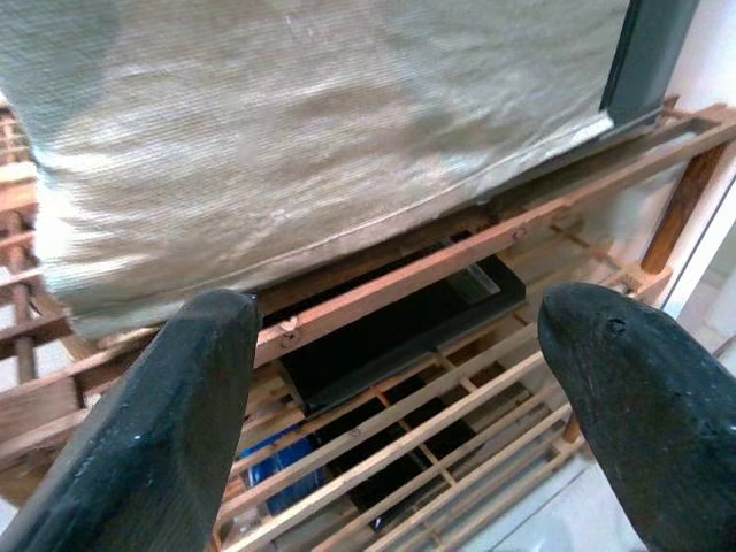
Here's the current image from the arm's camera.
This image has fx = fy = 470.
Not the pixel distance, the real one: how far is the point at column 101, row 247 from the point at column 273, row 337? Round it.
approximately 10 centimetres
Tell me how far into the scene the point at column 339, row 437 sits, measured from the camera. Round it.
approximately 39 centimetres
Camera-to-point at column 424, row 152 range? Round it.
approximately 24 centimetres
